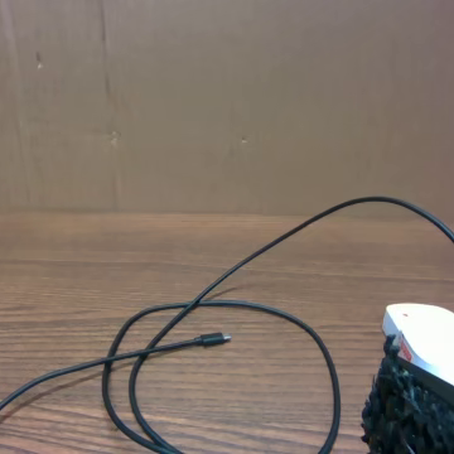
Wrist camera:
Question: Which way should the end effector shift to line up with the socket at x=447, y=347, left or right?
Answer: Right!

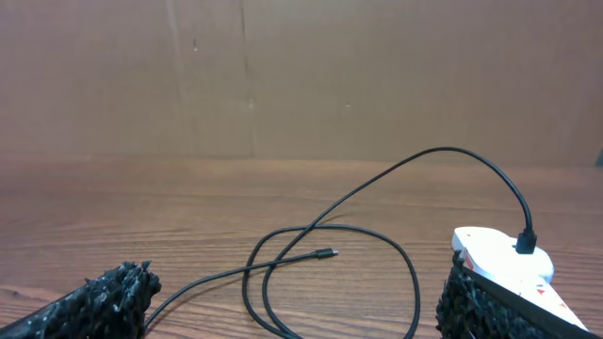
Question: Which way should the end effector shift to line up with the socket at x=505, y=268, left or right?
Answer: Right!

